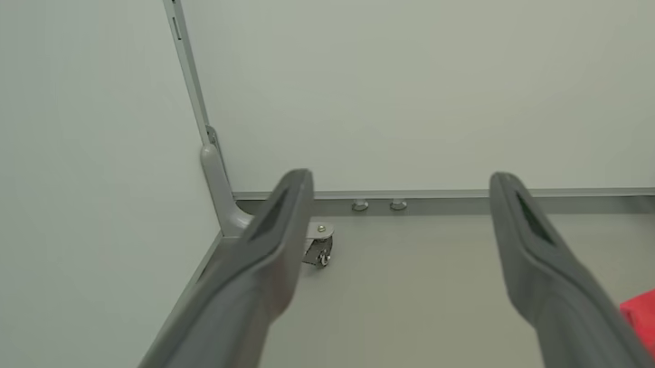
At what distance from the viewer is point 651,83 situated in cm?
72.8

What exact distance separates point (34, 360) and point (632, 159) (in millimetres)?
985

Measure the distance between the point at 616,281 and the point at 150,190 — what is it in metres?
0.79

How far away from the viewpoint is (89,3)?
1.725 feet

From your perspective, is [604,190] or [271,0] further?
[604,190]

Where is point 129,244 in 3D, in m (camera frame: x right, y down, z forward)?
(-0.253, 0.077, 0.611)

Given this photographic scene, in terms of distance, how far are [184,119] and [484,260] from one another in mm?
596

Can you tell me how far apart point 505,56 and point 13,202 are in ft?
2.36

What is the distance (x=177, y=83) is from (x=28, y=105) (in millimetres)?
278

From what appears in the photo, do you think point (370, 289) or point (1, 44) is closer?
point (1, 44)

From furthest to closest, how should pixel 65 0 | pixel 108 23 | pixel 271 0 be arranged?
1. pixel 271 0
2. pixel 108 23
3. pixel 65 0

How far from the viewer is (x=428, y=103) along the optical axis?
32.06 inches

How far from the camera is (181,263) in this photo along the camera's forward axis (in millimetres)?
736

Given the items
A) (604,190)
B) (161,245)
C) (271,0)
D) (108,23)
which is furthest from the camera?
(604,190)

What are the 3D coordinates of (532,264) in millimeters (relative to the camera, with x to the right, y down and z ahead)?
(38, 15, 78)

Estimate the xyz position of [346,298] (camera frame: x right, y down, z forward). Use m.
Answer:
(0.036, 0.205, 0.806)

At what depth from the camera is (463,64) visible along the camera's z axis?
764 millimetres

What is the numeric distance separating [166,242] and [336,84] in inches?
15.50

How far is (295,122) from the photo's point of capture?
87.6cm

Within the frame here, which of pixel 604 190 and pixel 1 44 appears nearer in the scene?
pixel 1 44

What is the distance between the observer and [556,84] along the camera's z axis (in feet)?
2.48

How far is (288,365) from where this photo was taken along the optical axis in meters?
0.71

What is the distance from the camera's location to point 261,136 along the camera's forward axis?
904mm
